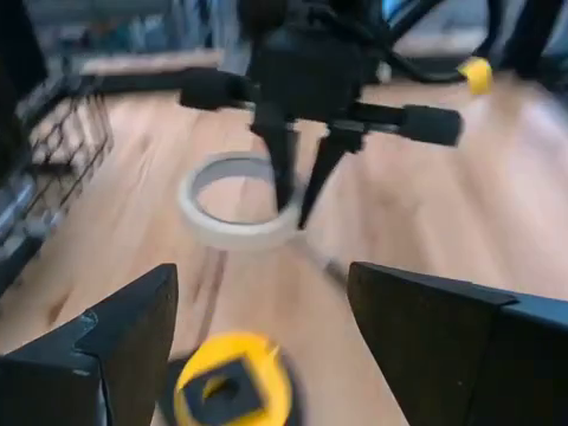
Prompt: Which of the tape measure near [234, 385] or the white tape roll near [226, 236] would a wiper moving upward from the image's bottom border reach sooner?
Response: The tape measure

Prompt: If the image is revealed gradually from the bottom up, which of the white tape roll near [226, 236] or the tape measure near [234, 385] appears first?
Response: The tape measure

